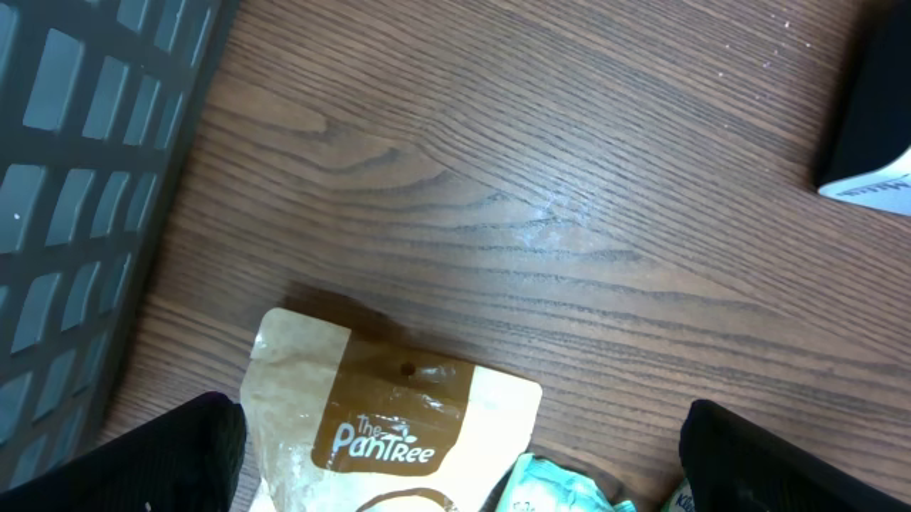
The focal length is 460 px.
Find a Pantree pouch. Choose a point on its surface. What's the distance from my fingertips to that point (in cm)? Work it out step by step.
Where the fingertips would meet: pixel (453, 420), depth ~ 9.5 cm
Pantree pouch: pixel (390, 425), depth ~ 22.8 cm
Forward = object depth - fingertip depth = 22.8 - 9.5 = 13.3 cm
Right of the fingertips ~ -3.2 cm
Down from the fingertips ~ 5.0 cm
Total distance = sqrt(forward**2 + right**2 + down**2) = sqrt(13.3**2 + (-3.2)**2 + 5.0**2) = 14.6 cm
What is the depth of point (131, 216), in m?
0.187
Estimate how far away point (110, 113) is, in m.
0.149
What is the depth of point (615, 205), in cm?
25.7
